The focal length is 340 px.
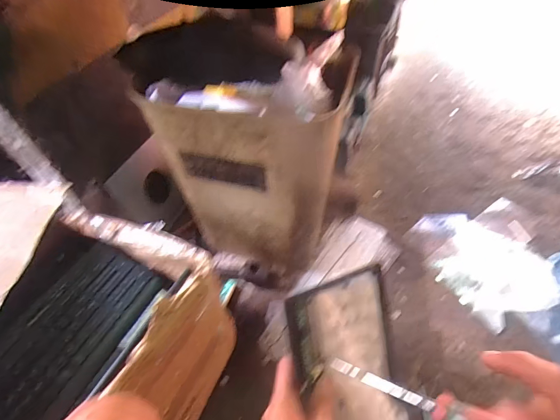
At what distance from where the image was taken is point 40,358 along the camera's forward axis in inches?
19.12

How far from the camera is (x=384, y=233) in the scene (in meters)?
0.958

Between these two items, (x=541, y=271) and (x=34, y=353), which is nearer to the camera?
(x=34, y=353)

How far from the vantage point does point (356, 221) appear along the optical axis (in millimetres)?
989

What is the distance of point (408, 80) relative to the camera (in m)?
1.425

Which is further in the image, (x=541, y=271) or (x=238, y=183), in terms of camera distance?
(x=541, y=271)

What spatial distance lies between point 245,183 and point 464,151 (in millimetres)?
913

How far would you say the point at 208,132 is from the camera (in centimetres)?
56.3

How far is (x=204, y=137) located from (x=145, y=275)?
10.41 inches

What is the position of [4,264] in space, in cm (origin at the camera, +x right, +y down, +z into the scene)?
(-41.9, 8.3, 51.3)

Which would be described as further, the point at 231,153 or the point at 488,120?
the point at 488,120

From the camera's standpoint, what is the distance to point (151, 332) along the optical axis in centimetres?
43.3

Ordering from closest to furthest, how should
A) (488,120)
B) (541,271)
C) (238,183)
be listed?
(238,183)
(541,271)
(488,120)

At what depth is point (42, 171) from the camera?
667 millimetres

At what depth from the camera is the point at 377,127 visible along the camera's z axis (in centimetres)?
125.8

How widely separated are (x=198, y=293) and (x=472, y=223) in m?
0.845

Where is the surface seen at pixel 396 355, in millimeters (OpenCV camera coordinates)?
(266, 333, 770)

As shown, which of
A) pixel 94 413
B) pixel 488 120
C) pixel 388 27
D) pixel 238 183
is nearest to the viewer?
pixel 94 413

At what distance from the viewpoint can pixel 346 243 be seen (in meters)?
0.953

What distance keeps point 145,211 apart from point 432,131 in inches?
39.96

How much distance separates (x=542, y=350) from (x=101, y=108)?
111.3 cm

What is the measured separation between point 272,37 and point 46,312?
583 mm

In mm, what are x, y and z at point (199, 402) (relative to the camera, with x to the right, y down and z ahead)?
(-150, 361, 631)
